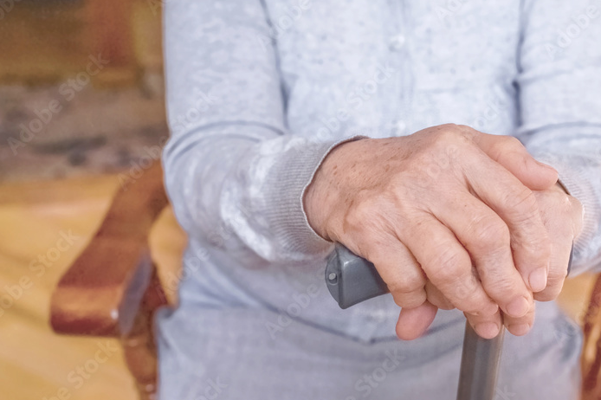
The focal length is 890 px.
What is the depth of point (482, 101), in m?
0.711
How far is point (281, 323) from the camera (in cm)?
71.3
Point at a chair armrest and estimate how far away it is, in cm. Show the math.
Pixel: (113, 264)
Opposite edges: (78, 333), (159, 164)
Size in the image = sqrt((159 - 78)^2 + (333 - 164)^2) = 187 px
Physical size: about 14.4 cm
Depth = focal length * physical size / size in the image = 890 * 14.4 / 187 = 68.5 cm
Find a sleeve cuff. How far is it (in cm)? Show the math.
Pixel: (293, 197)
Opposite edges: (291, 259), (308, 142)
Size in the image = sqrt((308 - 291)^2 + (259 - 142)^2) = 118 px
Physical size: about 7.6 cm
Depth = focal length * physical size / size in the image = 890 * 7.6 / 118 = 57.3 cm
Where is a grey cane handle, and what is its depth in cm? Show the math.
Pixel: (358, 277)
Opposite edges: (326, 279), (570, 265)
Size in the image = sqrt((570 - 326)^2 + (279 - 265)^2) = 244 px
Physical size: about 13.5 cm
Depth = focal length * physical size / size in the image = 890 * 13.5 / 244 = 49.2 cm
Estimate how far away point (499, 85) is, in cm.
72.0
